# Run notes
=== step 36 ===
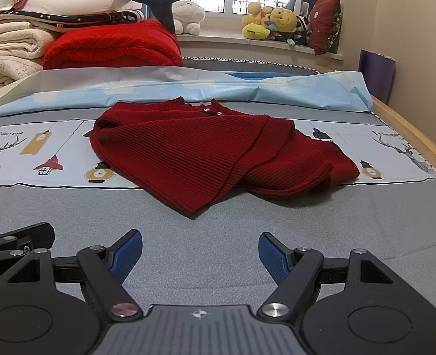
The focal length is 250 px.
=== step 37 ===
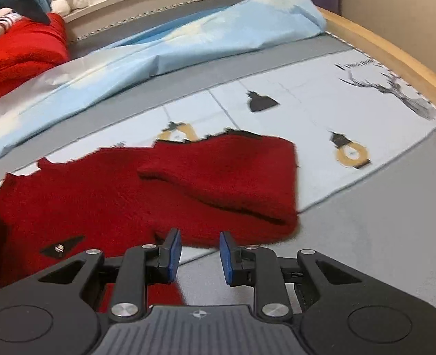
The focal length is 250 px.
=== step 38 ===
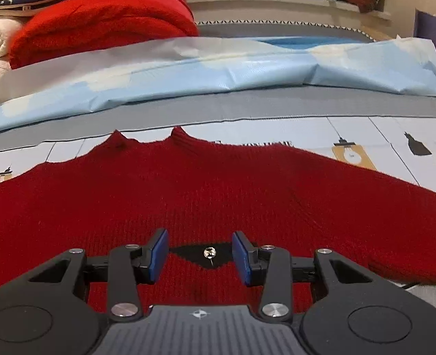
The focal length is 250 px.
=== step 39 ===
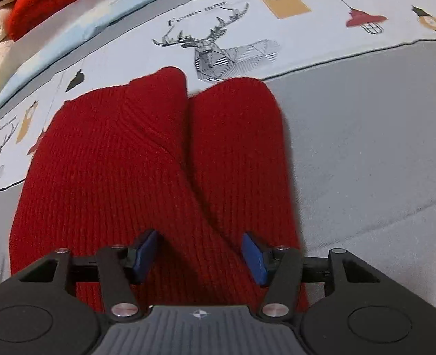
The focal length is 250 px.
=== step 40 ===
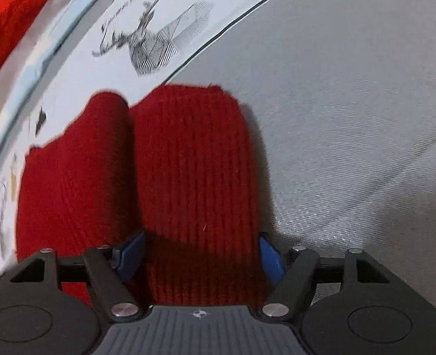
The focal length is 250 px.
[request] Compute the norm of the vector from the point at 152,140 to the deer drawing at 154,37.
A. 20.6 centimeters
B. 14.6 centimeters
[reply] A
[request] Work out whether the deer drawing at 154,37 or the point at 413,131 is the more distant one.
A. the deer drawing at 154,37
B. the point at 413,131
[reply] A
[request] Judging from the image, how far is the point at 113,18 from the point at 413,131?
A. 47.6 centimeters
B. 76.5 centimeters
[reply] A
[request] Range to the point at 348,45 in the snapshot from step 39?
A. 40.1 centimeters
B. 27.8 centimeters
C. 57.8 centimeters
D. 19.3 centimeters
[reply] B
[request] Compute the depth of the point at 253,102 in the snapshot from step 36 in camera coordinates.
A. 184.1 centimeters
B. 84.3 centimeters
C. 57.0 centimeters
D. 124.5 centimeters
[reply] B
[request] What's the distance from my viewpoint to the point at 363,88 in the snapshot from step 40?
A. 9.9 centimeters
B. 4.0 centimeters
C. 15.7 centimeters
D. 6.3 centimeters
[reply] C
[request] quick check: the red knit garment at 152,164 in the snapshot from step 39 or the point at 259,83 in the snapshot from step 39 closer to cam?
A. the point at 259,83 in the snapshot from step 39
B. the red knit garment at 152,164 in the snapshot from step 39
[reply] B
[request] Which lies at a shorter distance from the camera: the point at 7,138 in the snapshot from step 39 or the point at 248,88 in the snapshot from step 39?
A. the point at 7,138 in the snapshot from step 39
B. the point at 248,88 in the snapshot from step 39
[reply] B
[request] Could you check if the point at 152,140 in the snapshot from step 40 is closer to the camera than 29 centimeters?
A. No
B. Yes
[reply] B
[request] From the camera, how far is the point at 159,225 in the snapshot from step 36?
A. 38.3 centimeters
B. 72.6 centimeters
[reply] A
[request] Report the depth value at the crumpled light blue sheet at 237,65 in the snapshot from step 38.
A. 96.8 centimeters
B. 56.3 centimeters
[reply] B
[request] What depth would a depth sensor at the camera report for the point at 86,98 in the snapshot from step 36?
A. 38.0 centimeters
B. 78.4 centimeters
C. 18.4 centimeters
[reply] B
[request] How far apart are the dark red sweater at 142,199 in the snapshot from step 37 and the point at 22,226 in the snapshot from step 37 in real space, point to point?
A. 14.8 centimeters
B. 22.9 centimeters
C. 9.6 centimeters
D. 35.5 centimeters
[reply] B
